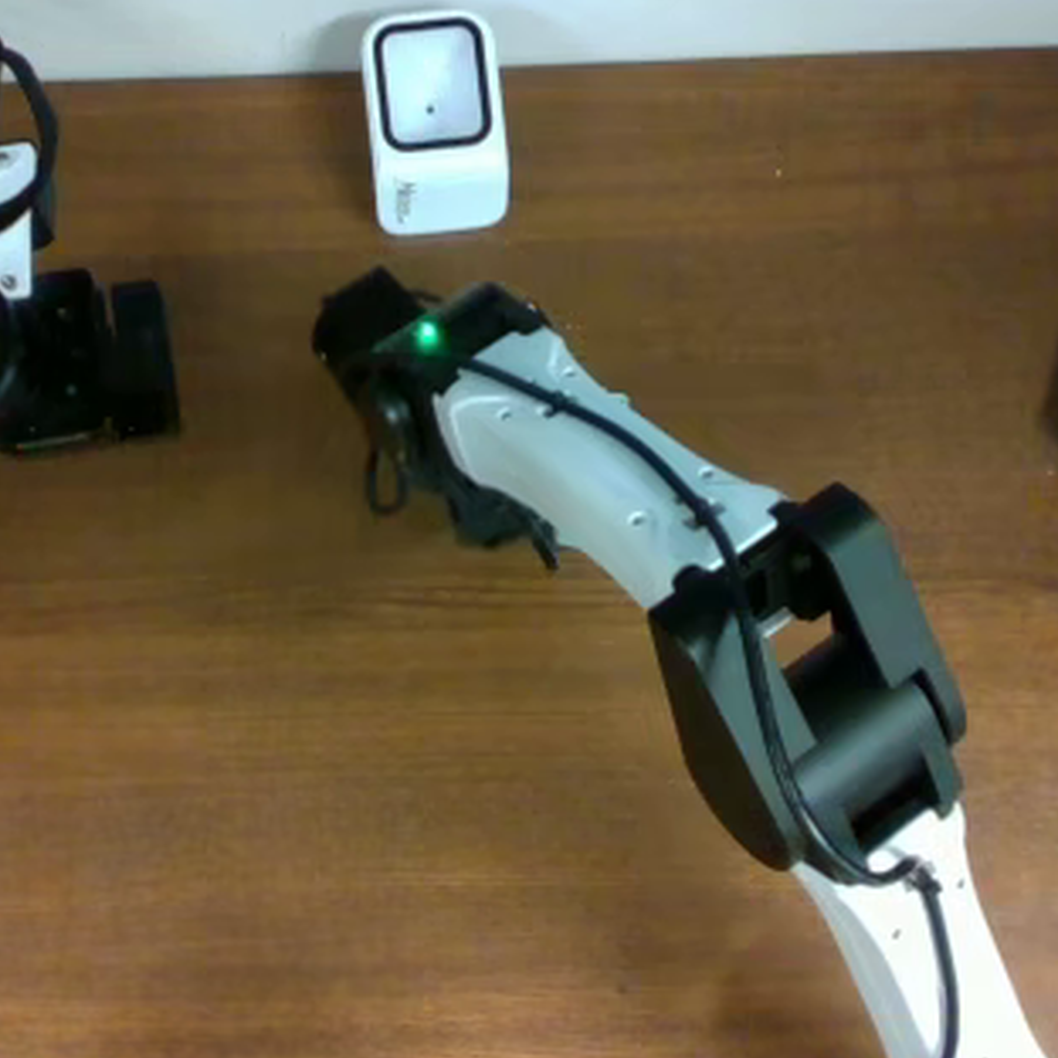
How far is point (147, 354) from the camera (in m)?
0.614
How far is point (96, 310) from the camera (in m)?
0.599
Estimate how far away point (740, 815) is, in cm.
59.2
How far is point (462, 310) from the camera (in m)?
0.713
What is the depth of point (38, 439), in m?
0.593
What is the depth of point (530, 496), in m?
0.671
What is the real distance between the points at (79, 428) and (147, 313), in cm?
6.2
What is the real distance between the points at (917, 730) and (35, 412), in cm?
35.4
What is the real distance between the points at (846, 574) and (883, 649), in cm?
3.4
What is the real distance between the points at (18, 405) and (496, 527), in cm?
35.2
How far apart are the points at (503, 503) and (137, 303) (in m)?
0.266
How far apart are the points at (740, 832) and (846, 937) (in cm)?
7.3
